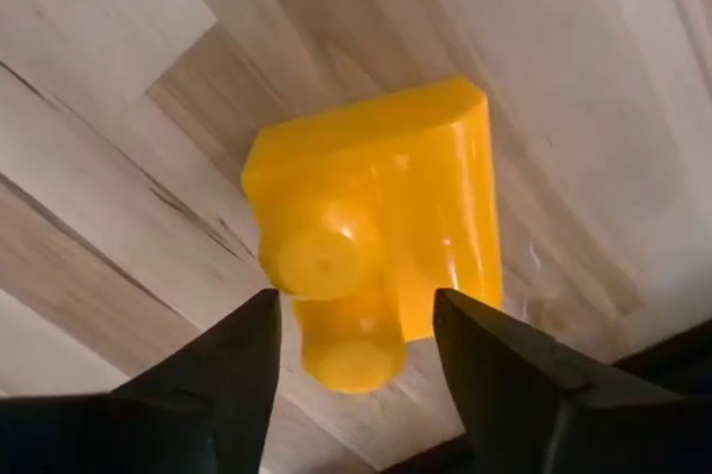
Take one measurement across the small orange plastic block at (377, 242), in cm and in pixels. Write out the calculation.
Real span ~ 6.0 cm
Opposite edges: (265, 271), (494, 214)
Span in pixels = sqrt((494 - 265)**2 + (271 - 214)**2) = 236 px
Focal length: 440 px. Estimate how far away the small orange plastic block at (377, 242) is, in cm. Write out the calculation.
Distance from the camera = focal length * real span / span in pixels = 440 * 6.0 / 236 = 11.2 cm
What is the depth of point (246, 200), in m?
0.152
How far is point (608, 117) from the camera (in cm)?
14.0
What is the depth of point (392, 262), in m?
0.116
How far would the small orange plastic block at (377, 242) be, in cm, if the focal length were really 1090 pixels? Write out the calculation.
Distance from the camera = focal length * real span / span in pixels = 1090 * 6.0 / 236 = 27.7 cm
